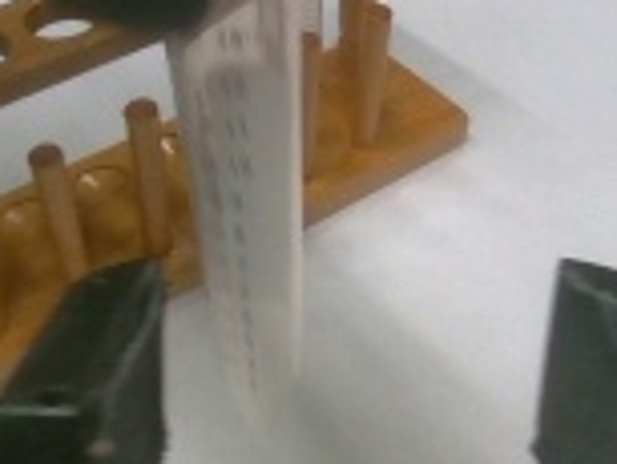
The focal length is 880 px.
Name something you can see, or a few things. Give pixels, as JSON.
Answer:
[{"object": "brown wooden peg rack", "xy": [82, 183]}]

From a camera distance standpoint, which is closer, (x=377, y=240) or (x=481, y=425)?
(x=481, y=425)

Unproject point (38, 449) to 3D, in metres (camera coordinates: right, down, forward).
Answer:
(-0.022, 0.018, 0.069)

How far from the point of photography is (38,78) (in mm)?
248

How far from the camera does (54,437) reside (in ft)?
0.225

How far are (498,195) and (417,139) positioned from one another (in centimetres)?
3.7

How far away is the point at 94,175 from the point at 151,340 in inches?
9.58

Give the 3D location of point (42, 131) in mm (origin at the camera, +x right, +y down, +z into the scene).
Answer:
(-111, -42, 362)

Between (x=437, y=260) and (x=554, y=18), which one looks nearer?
(x=437, y=260)

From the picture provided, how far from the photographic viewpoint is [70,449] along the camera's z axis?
6.9 cm

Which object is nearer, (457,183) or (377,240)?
(377,240)

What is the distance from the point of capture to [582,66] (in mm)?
395

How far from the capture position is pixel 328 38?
0.412 meters

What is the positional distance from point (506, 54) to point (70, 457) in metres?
0.362

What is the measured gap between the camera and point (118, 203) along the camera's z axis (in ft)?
1.010

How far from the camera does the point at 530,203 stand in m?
0.334

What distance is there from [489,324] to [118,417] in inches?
9.15

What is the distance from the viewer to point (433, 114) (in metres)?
0.345
